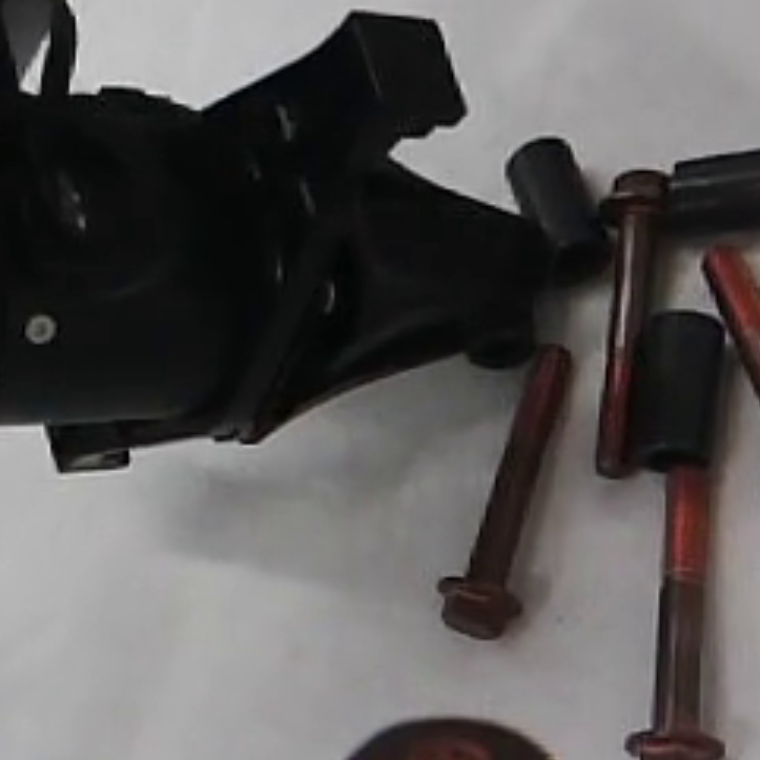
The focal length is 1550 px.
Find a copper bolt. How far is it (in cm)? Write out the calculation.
Location: (632, 206)
Opposite edges: (600, 473), (639, 170)
Size in pixels = √((639 - 600)² + (473 - 170)²) = 305 px
Actual size ≈ 7.2 cm
Distance = focal length × actual size / size in pixels = 1550 × 7.2 / 305 = 36.6 cm
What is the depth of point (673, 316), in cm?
35.1
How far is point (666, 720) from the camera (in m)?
0.325
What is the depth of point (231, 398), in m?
0.323
